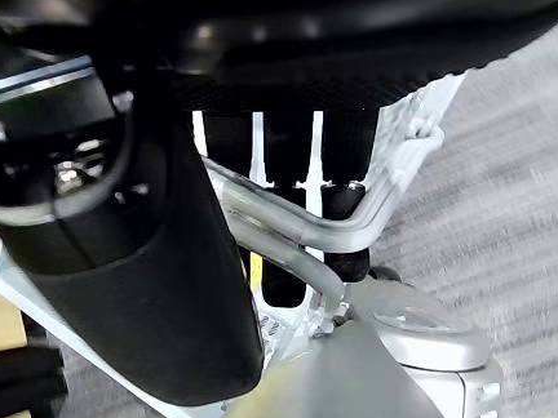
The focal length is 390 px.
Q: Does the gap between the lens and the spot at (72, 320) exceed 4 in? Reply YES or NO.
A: NO.
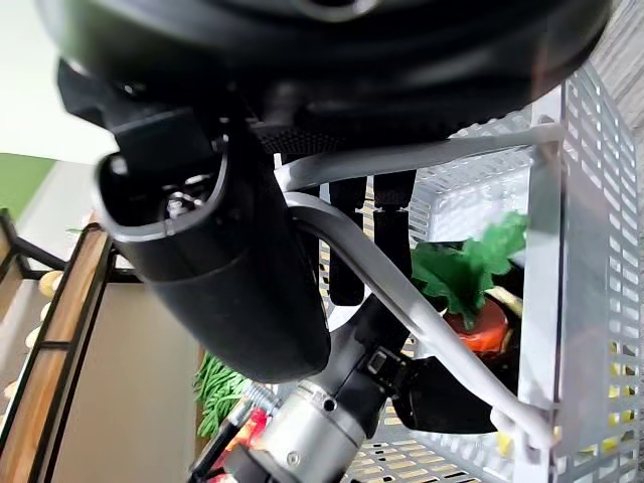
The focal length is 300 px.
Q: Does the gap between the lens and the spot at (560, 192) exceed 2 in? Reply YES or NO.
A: YES.
